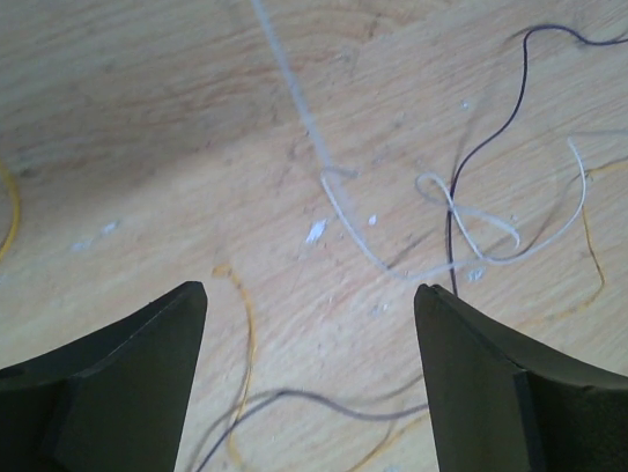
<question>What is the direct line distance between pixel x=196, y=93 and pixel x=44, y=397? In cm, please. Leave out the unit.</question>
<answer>18.6</answer>
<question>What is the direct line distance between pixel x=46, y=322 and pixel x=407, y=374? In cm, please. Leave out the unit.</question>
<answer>20.7</answer>
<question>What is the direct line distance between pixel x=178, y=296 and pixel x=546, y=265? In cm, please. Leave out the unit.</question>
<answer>27.8</answer>
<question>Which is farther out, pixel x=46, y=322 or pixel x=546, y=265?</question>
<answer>pixel x=546, y=265</answer>
